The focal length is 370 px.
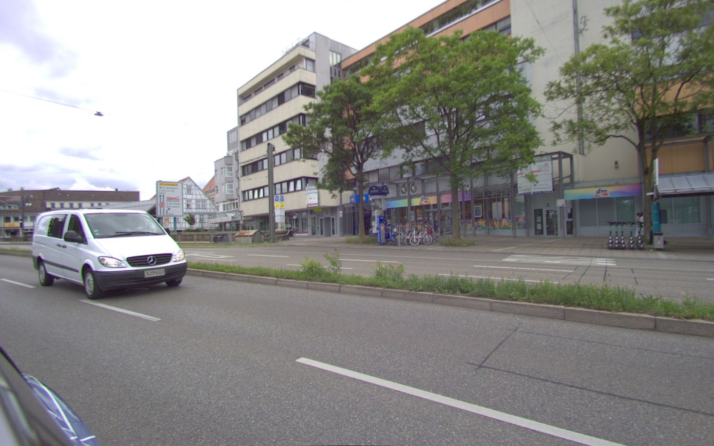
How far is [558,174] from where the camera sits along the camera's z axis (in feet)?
92.9

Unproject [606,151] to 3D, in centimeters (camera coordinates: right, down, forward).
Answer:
(1915, -511, 2788)

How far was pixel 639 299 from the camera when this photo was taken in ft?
16.3

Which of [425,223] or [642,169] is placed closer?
[642,169]

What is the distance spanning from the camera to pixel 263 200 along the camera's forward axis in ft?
172

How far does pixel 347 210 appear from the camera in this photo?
42105 millimetres

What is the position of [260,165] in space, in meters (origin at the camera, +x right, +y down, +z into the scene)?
(-13.81, -8.34, 56.59)

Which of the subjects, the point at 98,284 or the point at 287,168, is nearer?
the point at 98,284

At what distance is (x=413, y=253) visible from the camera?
1985 cm

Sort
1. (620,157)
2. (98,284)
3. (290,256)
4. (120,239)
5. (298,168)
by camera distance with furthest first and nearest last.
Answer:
(298,168)
(620,157)
(290,256)
(120,239)
(98,284)

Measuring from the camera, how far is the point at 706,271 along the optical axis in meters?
11.3

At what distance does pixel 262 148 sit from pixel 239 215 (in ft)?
33.3

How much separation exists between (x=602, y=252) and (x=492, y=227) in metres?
14.7

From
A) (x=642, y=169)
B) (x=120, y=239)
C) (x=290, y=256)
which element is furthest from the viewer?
(x=642, y=169)

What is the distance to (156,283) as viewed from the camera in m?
9.25

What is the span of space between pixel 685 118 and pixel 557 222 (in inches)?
393

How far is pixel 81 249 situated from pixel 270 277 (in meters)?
4.05

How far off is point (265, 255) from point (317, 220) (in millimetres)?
25398

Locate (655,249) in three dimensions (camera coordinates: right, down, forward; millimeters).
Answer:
(13991, 1232, 17069)

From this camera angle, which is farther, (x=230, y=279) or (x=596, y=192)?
(x=596, y=192)

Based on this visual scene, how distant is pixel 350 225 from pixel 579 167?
80.5ft

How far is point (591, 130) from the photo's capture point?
23.2 meters

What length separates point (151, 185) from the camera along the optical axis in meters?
31.1
